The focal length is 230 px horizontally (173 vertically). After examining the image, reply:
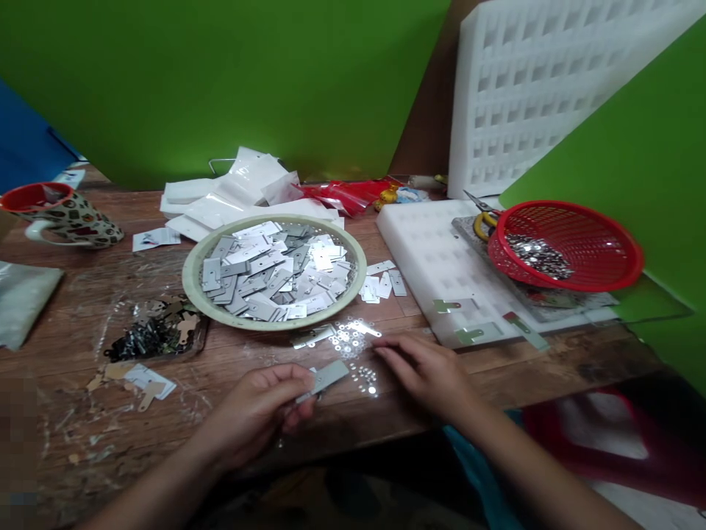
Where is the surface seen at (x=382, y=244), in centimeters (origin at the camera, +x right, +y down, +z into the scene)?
(5.6, -5.3, 46.4)

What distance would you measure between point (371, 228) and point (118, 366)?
1.590ft

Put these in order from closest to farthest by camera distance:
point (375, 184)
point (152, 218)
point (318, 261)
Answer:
point (318, 261) → point (152, 218) → point (375, 184)

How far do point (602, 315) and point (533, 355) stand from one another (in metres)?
0.121

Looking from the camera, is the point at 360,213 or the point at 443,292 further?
the point at 360,213

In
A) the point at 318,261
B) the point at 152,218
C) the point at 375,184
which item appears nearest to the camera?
the point at 318,261

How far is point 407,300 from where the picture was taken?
0.394 metres

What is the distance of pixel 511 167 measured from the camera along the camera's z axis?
1.541 ft

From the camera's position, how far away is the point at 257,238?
1.087 ft

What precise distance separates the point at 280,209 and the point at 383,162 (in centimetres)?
29.7

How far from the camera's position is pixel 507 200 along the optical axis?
0.467 metres

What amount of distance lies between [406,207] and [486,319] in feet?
0.974

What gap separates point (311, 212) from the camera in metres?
0.426

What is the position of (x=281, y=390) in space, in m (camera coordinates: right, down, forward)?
(-0.069, 0.158, 0.218)

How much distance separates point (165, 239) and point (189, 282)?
0.212m

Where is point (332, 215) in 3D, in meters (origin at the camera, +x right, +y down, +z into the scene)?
(-0.042, -0.130, 0.452)

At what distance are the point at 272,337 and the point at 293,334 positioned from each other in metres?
0.030

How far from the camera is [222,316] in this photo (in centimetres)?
24.5

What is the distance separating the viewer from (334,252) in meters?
0.347

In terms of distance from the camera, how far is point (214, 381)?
0.921 feet

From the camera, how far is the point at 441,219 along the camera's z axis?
1.484 feet

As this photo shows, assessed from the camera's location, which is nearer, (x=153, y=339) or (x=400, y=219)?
(x=153, y=339)

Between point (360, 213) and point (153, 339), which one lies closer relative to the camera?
point (153, 339)
